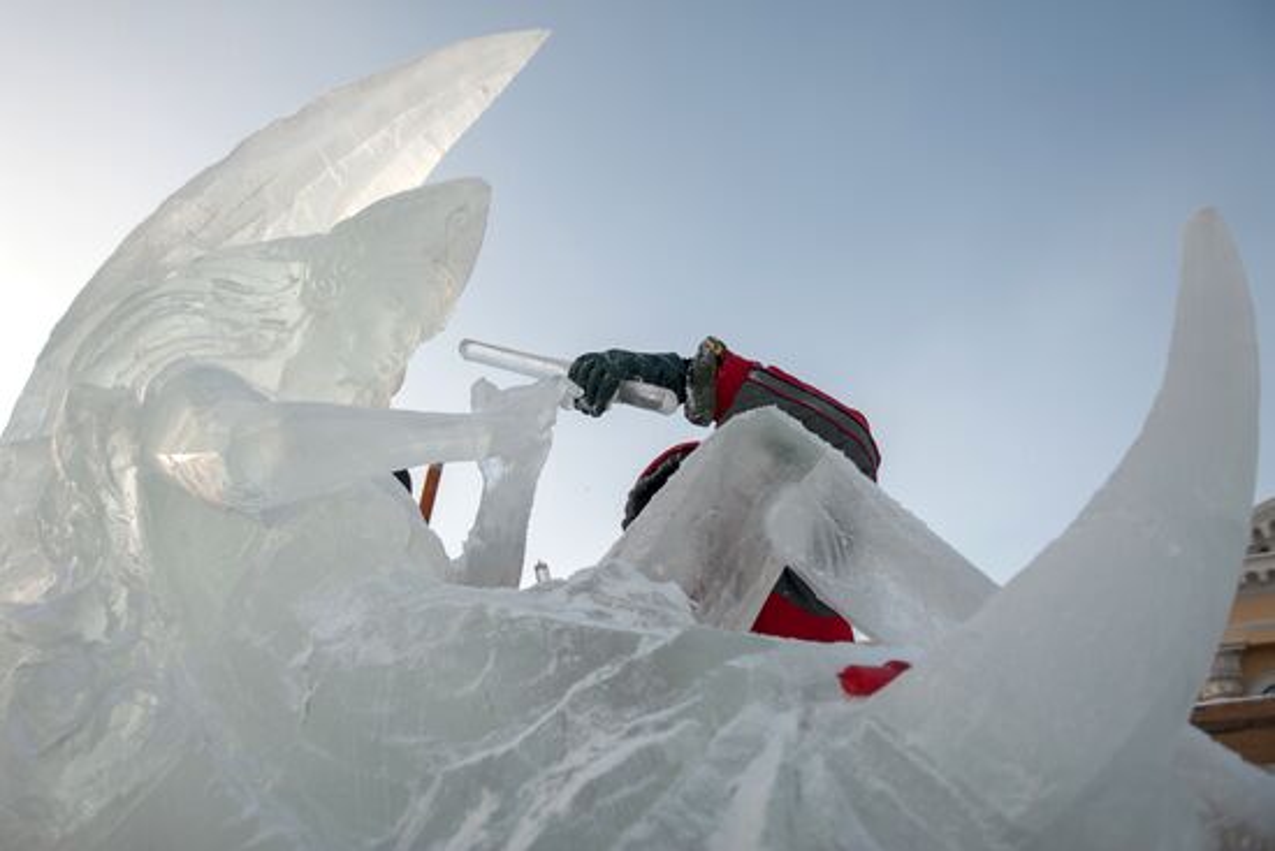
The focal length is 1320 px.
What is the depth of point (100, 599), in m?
1.48
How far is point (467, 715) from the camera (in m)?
1.33
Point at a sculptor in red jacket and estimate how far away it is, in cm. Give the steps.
Pixel: (719, 404)
Edges: (615, 348), (854, 634)
Size in the image = √((854 - 615)² + (634 - 348)²) = 373 px
Real size ≈ 66.2 cm
Distance = focal length × real size / size in the image = 1320 × 66.2 / 373 = 234.3 cm
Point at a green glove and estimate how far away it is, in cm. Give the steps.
Pixel: (620, 369)
Edges: (573, 381), (687, 365)
Size in the image = √((687 - 573)² + (381 - 365)²) = 115 px
Real size ≈ 19.9 cm
Distance = focal length × real size / size in the image = 1320 × 19.9 / 115 = 228.4 cm
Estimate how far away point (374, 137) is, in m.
1.89
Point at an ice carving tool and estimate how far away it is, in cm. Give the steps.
Pixel: (559, 369)
Edges: (460, 346), (678, 404)
Size in the image = √((678 - 460)² + (404 - 346)²) = 226 px
Real size ≈ 40.5 cm
Distance = focal length × real size / size in the image = 1320 × 40.5 / 226 = 236.5 cm
